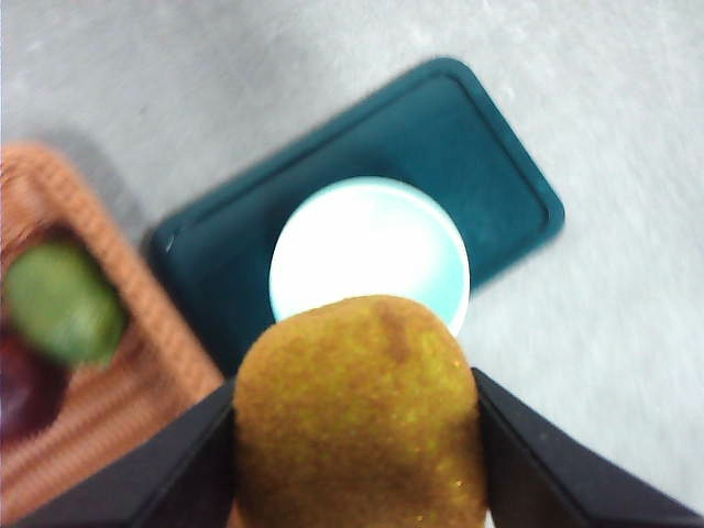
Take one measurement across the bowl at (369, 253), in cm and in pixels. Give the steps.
True span: about 11.8 cm
Opposite edges: (276, 244), (468, 261)
Span in pixels = sqrt((468 - 276)^2 + (261 - 244)^2) = 193 px
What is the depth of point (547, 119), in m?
0.38
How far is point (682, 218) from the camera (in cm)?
37.7
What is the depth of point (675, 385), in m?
0.36
